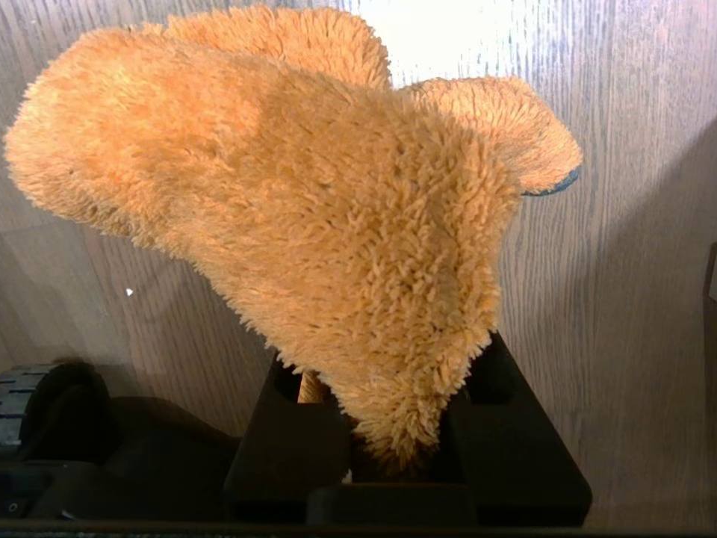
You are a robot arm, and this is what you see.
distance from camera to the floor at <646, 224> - 45.9 centimetres
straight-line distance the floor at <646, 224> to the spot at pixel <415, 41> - 27.4 centimetres
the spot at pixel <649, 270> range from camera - 47.8 centimetres
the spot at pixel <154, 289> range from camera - 45.8 centimetres
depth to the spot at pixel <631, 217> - 45.4 centimetres
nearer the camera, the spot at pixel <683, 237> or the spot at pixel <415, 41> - the spot at pixel <415, 41>
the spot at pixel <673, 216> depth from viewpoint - 45.8 centimetres
